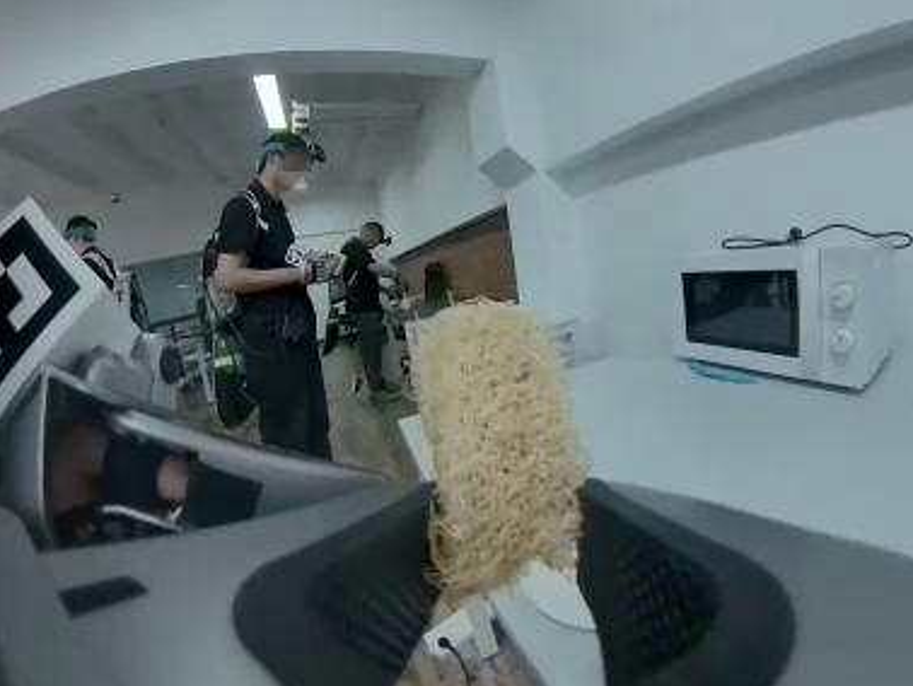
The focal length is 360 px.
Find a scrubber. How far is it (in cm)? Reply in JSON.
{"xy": [493, 438], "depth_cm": 10.2}
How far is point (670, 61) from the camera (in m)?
1.005
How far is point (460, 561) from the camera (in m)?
0.092
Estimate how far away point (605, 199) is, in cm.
159.3
